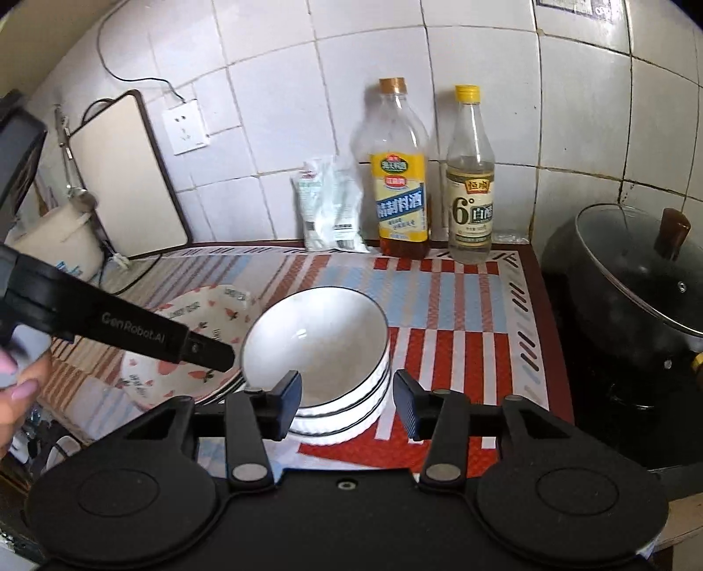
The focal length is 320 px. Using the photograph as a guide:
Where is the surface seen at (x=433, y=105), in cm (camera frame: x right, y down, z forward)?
(12.0, -26.8, 37.1)

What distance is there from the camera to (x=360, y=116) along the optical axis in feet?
1.34

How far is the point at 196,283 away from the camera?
52.8 cm

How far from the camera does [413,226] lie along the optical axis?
43.5cm

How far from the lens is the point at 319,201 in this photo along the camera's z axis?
0.48 meters

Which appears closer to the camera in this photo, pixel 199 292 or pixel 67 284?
pixel 67 284

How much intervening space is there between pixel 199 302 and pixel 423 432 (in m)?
0.40

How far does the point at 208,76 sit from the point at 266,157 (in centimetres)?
18.0

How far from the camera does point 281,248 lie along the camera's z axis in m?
0.56

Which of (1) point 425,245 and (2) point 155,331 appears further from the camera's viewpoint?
(1) point 425,245

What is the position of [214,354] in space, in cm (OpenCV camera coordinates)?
(-6.9, 2.7, 16.2)

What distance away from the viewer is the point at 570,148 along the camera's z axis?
1.118 feet

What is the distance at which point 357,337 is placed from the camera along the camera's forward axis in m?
0.27

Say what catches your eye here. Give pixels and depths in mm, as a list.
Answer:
- cutting board (127, 176): 536 mm

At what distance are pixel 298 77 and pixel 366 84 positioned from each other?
0.327 ft

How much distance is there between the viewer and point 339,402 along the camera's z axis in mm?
207

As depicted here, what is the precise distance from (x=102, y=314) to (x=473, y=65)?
457 millimetres
